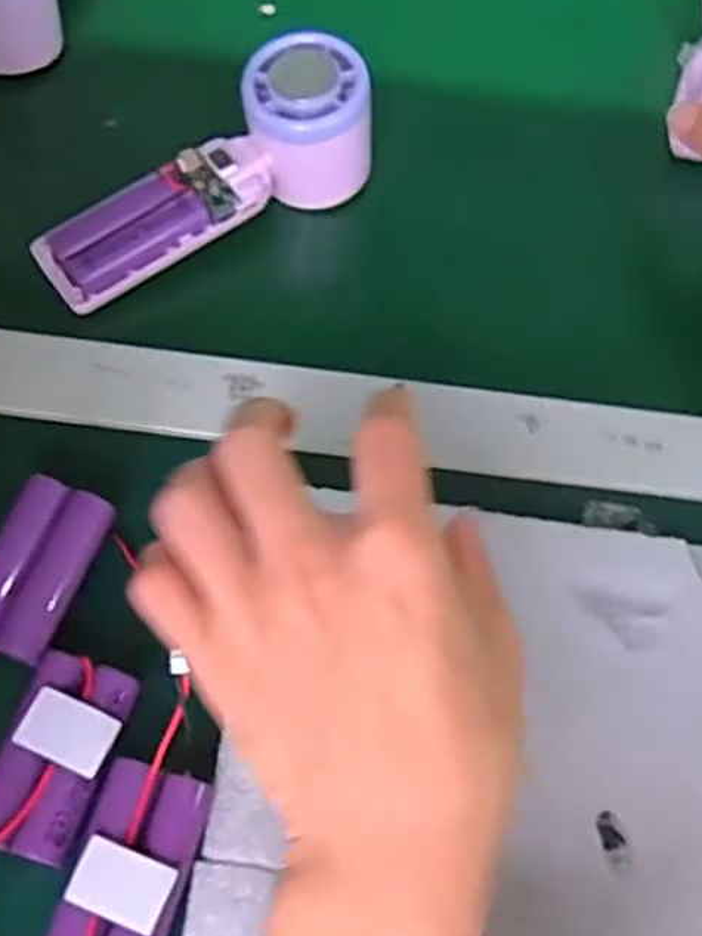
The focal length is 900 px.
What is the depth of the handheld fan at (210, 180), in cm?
40.7
